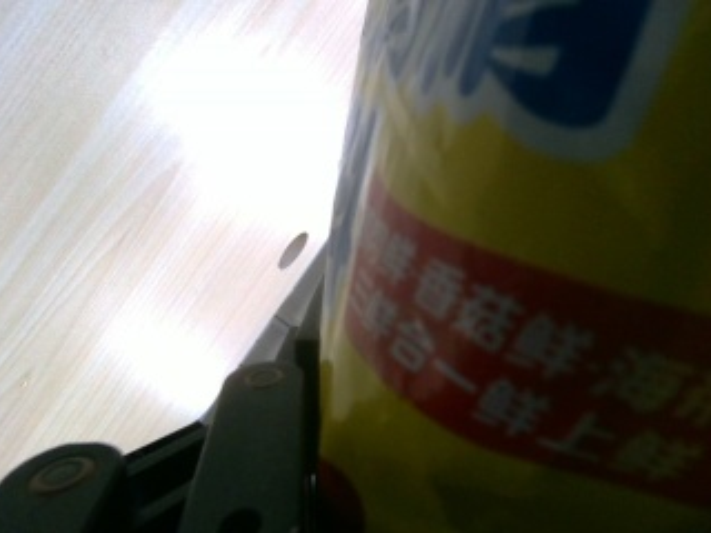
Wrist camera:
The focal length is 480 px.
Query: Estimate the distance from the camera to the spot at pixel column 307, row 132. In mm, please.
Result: 395 millimetres
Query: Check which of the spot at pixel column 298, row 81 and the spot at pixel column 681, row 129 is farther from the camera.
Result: The spot at pixel column 298, row 81
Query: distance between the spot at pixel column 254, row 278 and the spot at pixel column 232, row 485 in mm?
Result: 411 millimetres
